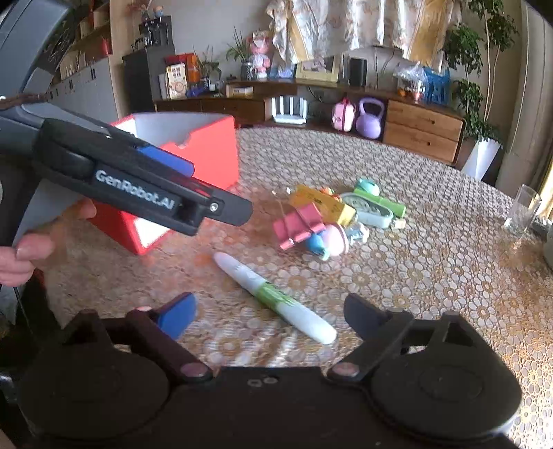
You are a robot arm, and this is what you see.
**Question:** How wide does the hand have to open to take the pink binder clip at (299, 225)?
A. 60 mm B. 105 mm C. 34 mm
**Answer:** C

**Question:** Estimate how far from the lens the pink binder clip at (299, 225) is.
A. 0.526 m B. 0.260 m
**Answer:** B

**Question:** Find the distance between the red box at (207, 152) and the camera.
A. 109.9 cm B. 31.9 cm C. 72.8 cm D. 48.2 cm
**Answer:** B

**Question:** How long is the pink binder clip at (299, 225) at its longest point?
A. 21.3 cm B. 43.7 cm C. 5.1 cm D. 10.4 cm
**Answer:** C

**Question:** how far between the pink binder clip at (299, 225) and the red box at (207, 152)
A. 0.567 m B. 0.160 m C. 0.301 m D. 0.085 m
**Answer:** B

